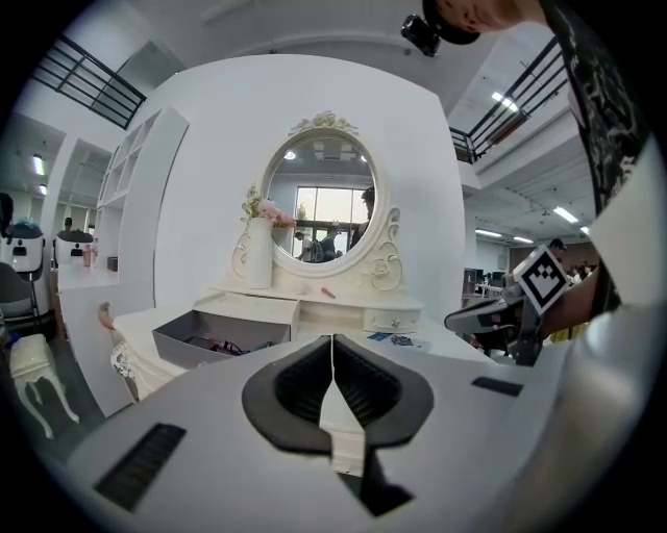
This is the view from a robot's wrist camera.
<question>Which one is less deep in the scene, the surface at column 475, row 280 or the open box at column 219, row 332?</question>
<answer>the open box at column 219, row 332</answer>
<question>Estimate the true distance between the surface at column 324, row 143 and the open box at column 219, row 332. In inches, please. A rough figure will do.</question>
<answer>~31 in</answer>
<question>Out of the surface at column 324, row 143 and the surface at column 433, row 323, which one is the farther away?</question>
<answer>the surface at column 324, row 143</answer>
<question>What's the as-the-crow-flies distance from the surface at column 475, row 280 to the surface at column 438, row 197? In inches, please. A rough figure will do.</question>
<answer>~163 in</answer>
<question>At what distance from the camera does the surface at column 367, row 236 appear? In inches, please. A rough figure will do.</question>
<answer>~21 in</answer>
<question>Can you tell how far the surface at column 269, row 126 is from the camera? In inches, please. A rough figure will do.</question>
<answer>~22 in</answer>
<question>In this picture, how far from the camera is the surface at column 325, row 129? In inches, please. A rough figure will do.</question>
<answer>~22 in</answer>
